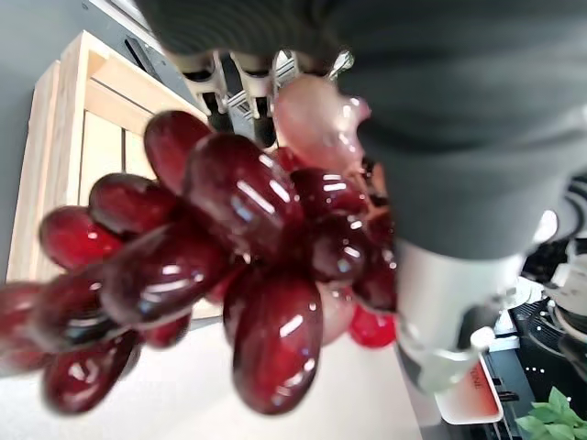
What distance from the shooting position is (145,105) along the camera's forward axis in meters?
0.499

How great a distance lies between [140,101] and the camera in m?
0.488

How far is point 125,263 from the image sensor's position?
0.260 feet

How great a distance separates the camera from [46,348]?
85mm

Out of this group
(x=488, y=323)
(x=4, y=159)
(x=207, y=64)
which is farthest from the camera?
(x=4, y=159)

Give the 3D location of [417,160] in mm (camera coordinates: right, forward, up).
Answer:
(24, 58, 15)

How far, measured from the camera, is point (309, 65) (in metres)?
0.113

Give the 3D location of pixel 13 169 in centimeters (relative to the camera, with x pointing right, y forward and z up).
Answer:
(-37.9, 37.7, 8.8)

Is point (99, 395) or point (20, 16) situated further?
point (20, 16)

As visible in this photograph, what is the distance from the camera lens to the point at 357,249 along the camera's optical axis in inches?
3.41

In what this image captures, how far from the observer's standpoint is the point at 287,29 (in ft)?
0.213

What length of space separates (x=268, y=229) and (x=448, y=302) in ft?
0.174

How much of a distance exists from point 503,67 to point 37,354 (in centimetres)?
14.2

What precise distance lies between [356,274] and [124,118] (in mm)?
582

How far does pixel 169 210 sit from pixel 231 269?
0.028 m

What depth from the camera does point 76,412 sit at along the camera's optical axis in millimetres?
94

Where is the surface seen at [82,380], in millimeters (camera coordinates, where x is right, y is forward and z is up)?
(-71, 94, -48)

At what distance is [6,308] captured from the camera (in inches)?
3.49

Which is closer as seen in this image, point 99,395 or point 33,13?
point 99,395

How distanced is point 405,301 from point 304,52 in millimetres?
74

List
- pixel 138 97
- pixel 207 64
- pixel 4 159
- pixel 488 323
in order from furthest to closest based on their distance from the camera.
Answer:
pixel 138 97 → pixel 4 159 → pixel 207 64 → pixel 488 323

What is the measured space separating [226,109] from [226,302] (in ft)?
0.344

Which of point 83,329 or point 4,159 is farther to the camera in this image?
point 4,159
